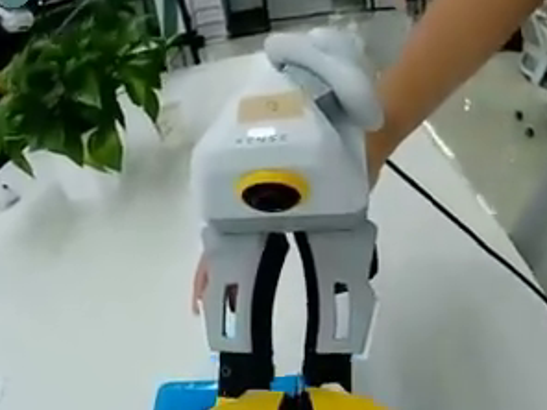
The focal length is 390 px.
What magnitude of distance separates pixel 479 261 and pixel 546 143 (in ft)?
8.05

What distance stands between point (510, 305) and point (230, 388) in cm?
28.4

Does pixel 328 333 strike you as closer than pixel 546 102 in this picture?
Yes

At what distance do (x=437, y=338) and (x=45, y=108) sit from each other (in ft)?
1.92

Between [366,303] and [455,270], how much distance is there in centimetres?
24.4

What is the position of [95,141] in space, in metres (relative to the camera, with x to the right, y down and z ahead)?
(-0.279, -0.101, 0.561)

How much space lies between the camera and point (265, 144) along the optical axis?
5.37 inches

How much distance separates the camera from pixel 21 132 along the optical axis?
0.51 meters

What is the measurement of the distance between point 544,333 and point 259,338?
0.27 meters

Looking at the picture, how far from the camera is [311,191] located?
14.8 cm

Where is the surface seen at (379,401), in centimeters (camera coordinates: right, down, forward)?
(8.1, 15.1, 26.5)

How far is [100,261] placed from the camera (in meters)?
0.49

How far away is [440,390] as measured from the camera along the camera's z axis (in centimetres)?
26.0

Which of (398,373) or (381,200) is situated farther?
(381,200)

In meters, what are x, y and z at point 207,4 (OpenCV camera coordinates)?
(-1.115, -3.332, 5.837)

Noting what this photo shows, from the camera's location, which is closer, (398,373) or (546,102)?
(398,373)

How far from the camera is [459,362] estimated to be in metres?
0.28

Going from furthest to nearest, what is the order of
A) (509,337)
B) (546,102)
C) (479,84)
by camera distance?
1. (479,84)
2. (546,102)
3. (509,337)

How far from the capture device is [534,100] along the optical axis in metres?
2.82

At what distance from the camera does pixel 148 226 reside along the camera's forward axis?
549mm

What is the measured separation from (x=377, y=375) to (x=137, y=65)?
544mm

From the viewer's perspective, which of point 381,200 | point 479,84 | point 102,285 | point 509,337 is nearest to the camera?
point 509,337

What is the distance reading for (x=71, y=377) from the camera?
32.6 centimetres
